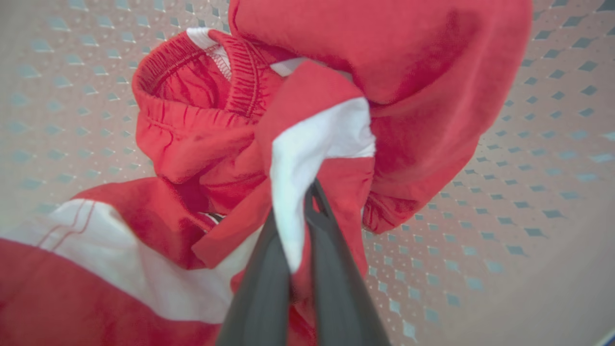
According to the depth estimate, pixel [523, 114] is 6 in from the camera.
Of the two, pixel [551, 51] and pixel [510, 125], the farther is pixel [510, 125].
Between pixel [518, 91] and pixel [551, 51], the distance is 1 in.
